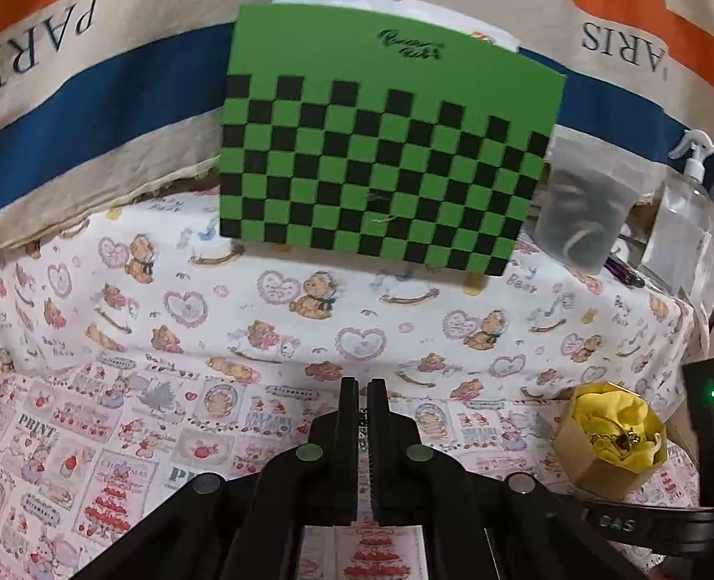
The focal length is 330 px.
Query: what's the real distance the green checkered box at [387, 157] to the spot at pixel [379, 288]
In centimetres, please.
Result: Somewhere around 9.1 centimetres.
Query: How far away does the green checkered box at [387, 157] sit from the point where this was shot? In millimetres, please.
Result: Looks like 155 millimetres.
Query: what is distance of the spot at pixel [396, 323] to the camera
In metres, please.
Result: Looks like 0.233 metres.
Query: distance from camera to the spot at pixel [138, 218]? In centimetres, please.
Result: Roughly 19.1 centimetres.
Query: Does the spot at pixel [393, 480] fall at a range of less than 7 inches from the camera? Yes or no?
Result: yes
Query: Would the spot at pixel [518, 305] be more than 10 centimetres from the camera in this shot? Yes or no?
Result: yes
